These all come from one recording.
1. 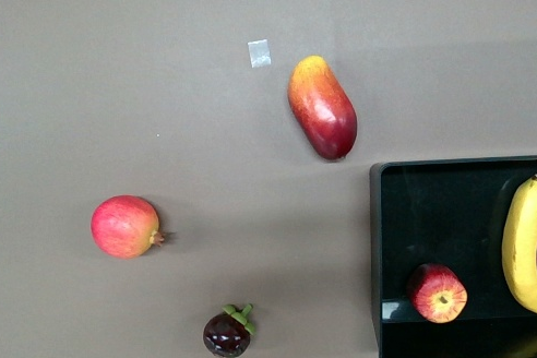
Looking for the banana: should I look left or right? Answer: Right.
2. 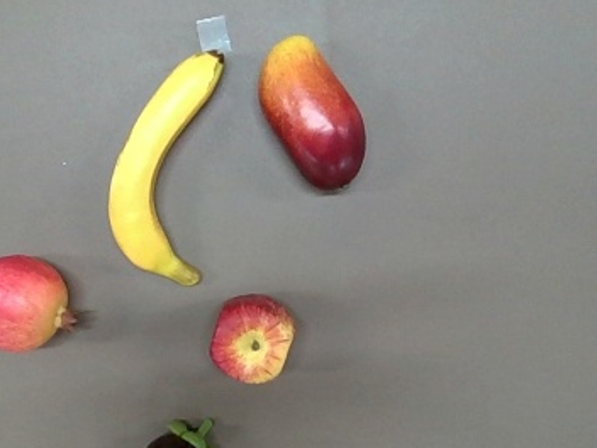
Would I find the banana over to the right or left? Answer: Left.
